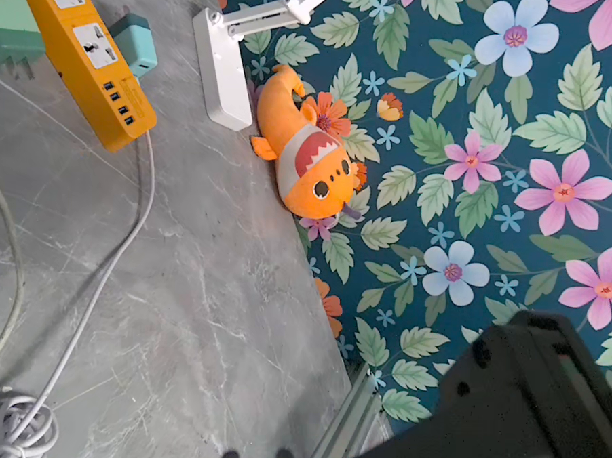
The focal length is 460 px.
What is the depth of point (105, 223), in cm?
38.2
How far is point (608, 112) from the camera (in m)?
0.54
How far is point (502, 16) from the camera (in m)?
0.57
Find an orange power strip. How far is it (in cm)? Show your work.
Location: (80, 46)
Endpoints: (51, 62), (106, 28)
Size in the image = sqrt((106 - 51)^2 + (62 - 28)^2) = 65 px
True size: about 5.4 cm
Distance = focal length * true size / size in the image = 460 * 5.4 / 65 = 38.2 cm
